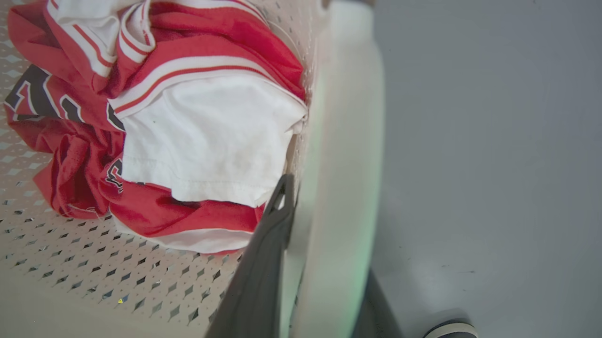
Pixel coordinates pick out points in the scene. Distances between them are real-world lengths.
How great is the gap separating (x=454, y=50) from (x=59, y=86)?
354mm

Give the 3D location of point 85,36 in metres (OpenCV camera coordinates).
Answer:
(-0.173, -0.106, 0.180)

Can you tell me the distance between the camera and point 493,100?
21.4 centimetres

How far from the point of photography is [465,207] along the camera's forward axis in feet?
0.810

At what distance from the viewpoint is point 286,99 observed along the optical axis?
0.172 metres

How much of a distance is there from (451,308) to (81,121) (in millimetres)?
466

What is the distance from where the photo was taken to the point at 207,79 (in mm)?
174

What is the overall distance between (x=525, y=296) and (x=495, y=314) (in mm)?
43

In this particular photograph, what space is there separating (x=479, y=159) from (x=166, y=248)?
1.048 feet

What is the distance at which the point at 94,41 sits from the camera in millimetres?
180

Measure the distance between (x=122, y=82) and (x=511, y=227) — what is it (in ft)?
1.351

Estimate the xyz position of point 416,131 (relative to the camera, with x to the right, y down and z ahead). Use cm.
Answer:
(11.6, -3.5, 22.9)

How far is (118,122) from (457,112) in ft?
1.014

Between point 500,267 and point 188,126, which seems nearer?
point 188,126

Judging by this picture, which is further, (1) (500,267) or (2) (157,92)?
(1) (500,267)

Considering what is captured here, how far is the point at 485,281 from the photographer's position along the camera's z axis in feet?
0.895

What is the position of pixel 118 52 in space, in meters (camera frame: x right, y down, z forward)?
(-0.145, -0.092, 0.181)

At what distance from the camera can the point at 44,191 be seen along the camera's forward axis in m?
0.217

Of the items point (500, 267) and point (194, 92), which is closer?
point (194, 92)

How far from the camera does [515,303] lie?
279mm

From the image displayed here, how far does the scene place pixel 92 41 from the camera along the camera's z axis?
0.180 metres
